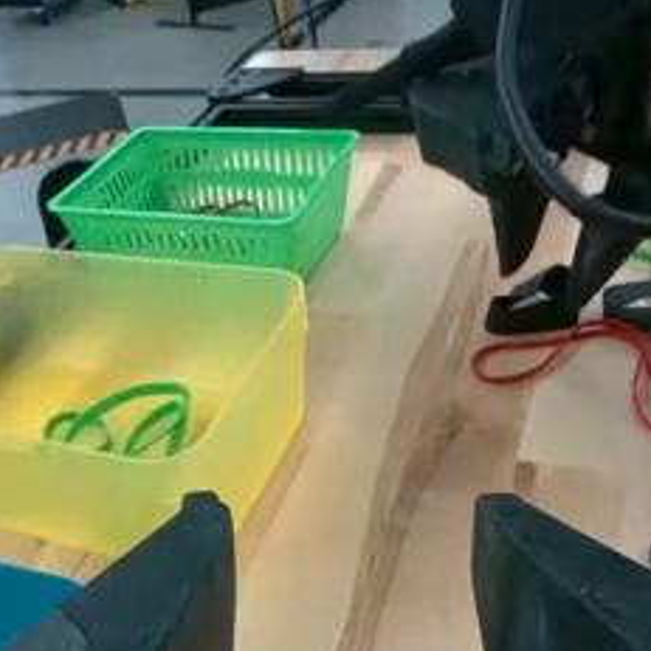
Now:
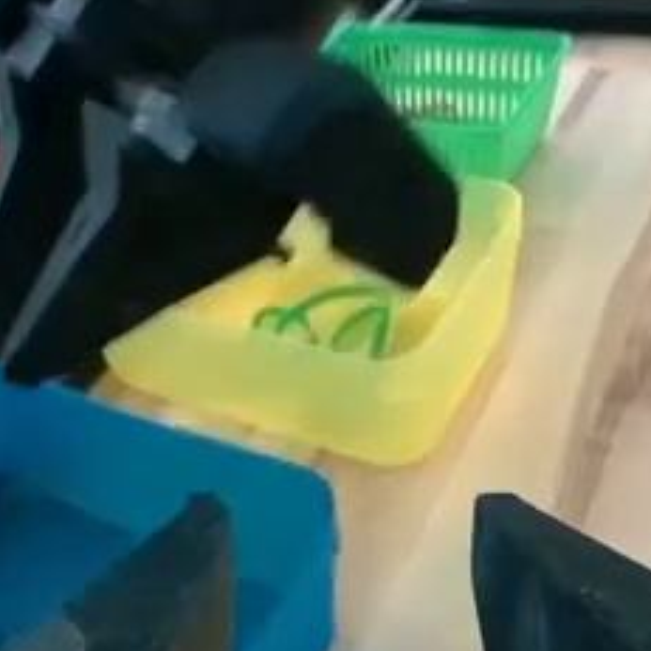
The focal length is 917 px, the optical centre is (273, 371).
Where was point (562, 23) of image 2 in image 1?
[358, 124]
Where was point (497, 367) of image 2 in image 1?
[298, 458]
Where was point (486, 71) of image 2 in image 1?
[283, 169]
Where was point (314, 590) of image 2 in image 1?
out of view
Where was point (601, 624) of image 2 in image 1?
on the gripper
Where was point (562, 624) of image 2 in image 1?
on the gripper
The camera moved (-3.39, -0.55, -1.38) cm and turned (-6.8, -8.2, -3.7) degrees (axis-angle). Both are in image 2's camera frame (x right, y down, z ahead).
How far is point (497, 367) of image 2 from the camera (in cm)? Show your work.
Same point in image 1: (298, 458)
Lens distortion: small
Without the rotation = (298, 458) rotated by (6.8, 8.2, 3.7) degrees = (428, 355)
Shift in x = 428 − 497 = -69 px
Pixels from centre = 428 − 273 = 155 px
Depth = (focal length × move right − pixels from centre × move ahead) ÷ shift = (917 × (-3.39) − 155 × (-1.38)) ÷ (-69) = (-3108.63 − (-213.9)) ÷ (-69) = -2894.73 ÷ (-69) = 42.0 cm
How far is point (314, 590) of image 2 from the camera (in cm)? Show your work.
Same point in image 1: out of view, so can't triangulate
Estimated depth ≈ 28.6 cm
